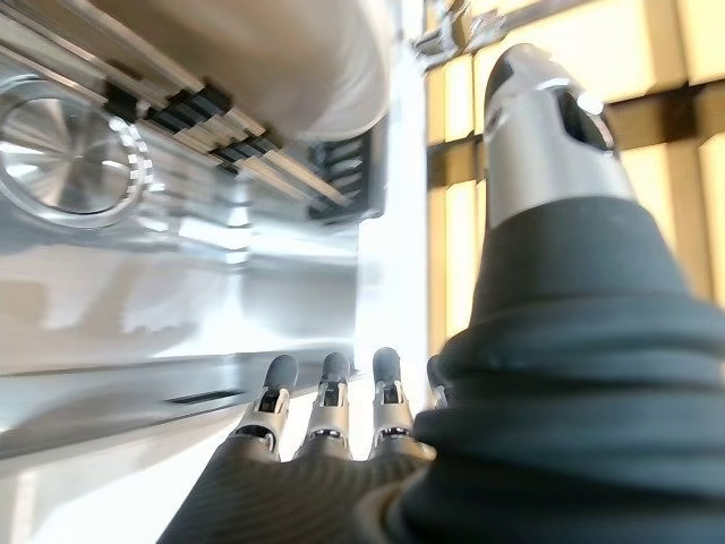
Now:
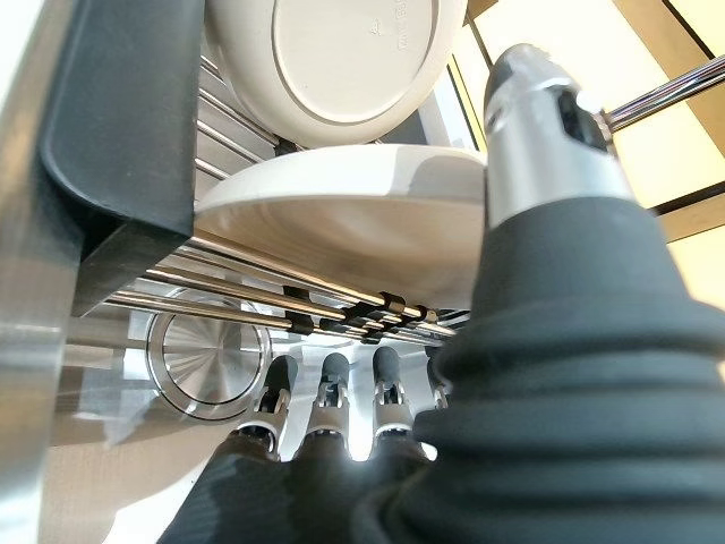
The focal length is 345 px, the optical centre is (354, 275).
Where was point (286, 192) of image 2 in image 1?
out of view
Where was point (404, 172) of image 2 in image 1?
out of view
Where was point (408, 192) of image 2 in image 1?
out of view
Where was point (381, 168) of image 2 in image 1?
out of view
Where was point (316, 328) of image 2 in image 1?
[141, 119]
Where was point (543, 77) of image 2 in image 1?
on the gripper
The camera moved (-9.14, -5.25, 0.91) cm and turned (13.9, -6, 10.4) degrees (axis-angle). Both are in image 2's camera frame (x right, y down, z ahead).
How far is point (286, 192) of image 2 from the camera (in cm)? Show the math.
Same point in image 1: out of view, so can't triangulate
Depth by eye: about 8.9 cm
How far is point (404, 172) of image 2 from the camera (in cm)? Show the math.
Same point in image 1: out of view, so can't triangulate
Depth by eye: about 8.4 cm
